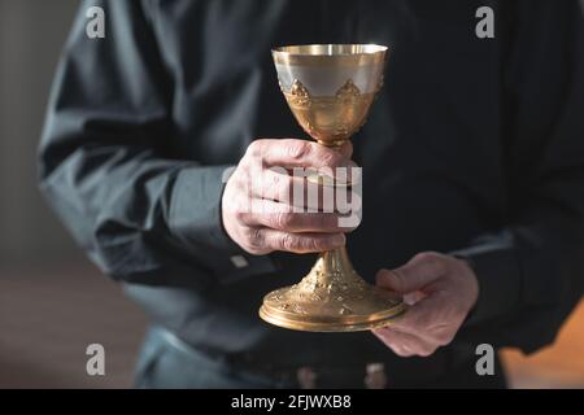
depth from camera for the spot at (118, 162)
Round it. 1.5 metres
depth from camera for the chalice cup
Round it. 1.2 metres
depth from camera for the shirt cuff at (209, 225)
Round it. 1.3 metres
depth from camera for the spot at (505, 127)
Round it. 1.5 metres
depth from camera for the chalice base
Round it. 1.2 metres
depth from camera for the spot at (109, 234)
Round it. 1.4 metres
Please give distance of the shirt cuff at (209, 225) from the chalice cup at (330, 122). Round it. 0.2 metres
